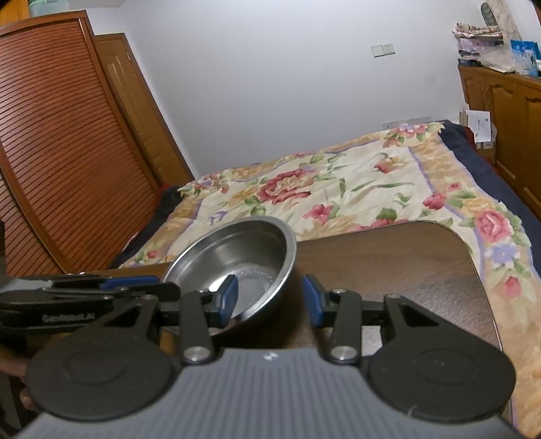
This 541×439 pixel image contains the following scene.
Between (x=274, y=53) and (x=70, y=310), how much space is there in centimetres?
201.2

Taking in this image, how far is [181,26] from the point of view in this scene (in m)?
1.55

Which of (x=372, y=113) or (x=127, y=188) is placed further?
(x=372, y=113)

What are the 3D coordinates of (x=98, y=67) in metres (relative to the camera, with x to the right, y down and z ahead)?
(-0.948, -0.852, 0.929)

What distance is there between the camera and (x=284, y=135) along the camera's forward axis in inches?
78.49

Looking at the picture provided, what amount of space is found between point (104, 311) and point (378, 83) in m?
2.02

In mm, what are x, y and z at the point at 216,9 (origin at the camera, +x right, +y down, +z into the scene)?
(-438, -1702, 1430)

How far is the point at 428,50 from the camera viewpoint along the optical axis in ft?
4.12

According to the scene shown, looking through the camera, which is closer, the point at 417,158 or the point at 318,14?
the point at 417,158

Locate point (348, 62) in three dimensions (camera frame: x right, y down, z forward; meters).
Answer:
(0.570, -1.179, 1.520)

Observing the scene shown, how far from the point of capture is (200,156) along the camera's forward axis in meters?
2.31

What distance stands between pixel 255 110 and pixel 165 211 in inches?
46.87

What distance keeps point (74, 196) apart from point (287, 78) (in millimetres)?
1643

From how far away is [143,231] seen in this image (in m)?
1.10

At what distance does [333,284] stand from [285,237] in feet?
0.20

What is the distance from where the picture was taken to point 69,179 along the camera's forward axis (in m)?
0.82

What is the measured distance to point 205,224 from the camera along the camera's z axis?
104.0 cm

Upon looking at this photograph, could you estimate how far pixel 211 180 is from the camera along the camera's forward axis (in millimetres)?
1384

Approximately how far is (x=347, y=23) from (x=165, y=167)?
1.93 m

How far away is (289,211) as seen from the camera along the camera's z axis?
879mm

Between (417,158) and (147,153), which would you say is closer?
(417,158)

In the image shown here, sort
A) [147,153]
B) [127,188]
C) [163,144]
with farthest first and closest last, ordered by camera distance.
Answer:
1. [163,144]
2. [147,153]
3. [127,188]

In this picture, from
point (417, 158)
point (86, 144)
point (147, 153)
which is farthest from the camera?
point (147, 153)
